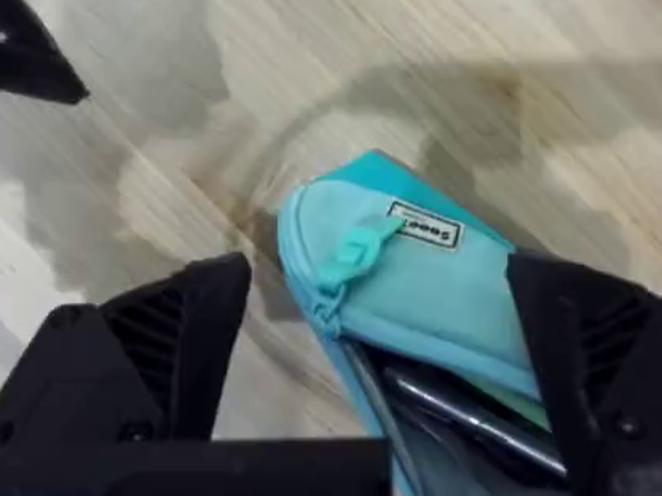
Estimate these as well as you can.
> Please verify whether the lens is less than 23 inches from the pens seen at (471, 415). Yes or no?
Yes.
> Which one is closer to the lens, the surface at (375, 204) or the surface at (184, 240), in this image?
The surface at (375, 204).
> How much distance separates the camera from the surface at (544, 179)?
Approx. 11.0 inches.
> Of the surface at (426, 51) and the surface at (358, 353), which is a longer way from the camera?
The surface at (426, 51).
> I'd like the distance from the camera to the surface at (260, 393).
Approx. 12.8 inches.
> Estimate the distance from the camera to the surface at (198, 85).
Approx. 11.7 inches.
